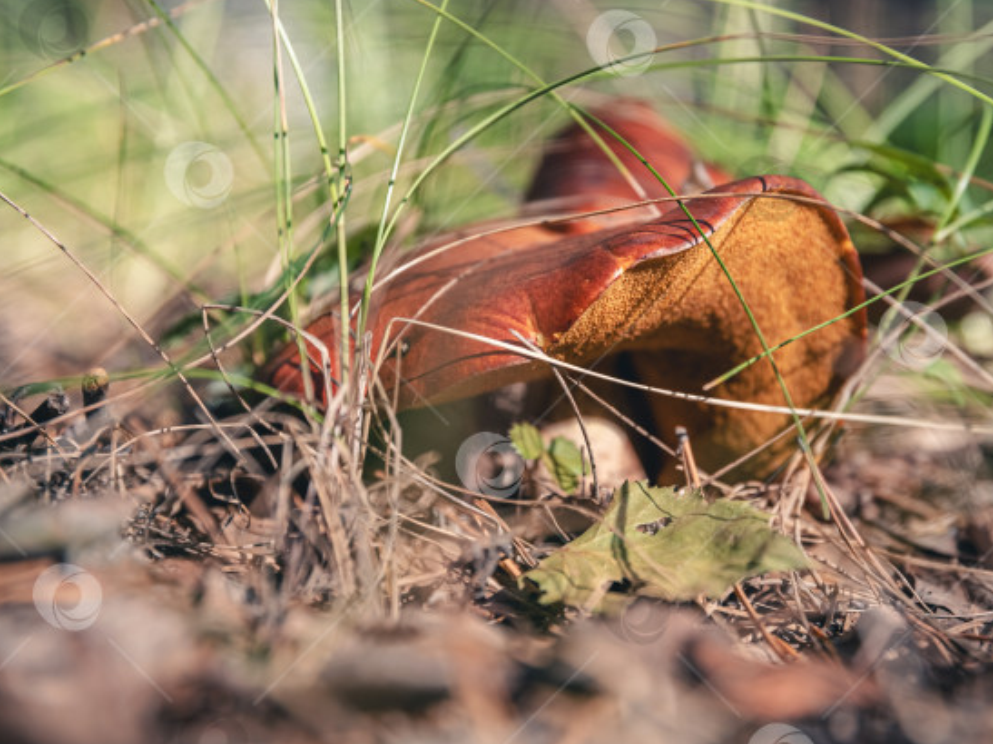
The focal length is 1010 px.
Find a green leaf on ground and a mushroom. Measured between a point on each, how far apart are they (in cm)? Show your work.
Green leaf on ground: pixel (665, 552), depth ≈ 16.7 cm
Mushroom: pixel (630, 296), depth ≈ 17.5 cm
Gap across the image ≈ 4.3 cm
Depth gap = 17.5 - 16.7 = 0.8 cm
Distance = √(gap across the image² + depth gap²) = √(4.3² + 0.8²) = 4.4 cm
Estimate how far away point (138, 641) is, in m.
0.126
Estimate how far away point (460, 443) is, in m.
0.211
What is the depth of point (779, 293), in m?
0.195
